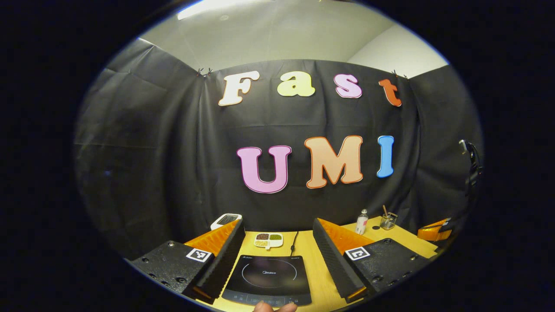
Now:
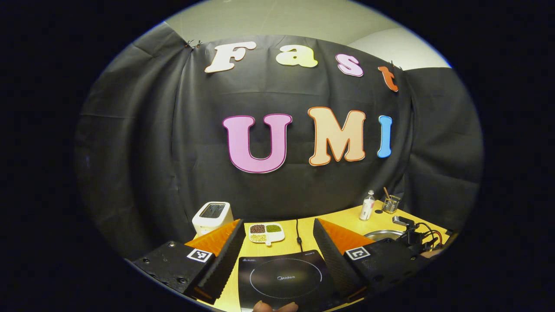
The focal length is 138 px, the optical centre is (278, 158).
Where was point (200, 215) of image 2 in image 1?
[217, 222]
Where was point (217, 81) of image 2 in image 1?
[229, 114]
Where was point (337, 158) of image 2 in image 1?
[333, 181]
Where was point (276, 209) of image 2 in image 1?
[281, 222]
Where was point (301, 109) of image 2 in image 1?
[299, 140]
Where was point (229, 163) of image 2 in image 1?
[243, 184]
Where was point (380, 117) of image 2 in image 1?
[380, 137]
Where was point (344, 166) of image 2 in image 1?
[341, 187]
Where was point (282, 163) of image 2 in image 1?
[284, 186]
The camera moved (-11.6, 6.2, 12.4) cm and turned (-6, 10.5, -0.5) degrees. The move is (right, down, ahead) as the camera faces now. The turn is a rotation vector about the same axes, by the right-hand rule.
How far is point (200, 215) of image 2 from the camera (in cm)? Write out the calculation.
Match in image 1: (217, 222)
Lens distortion: too large to triangulate
Depth ≈ 41.8 cm
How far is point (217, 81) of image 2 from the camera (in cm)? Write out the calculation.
Match in image 1: (229, 114)
Lens distortion: too large to triangulate
Depth ≈ 53.1 cm
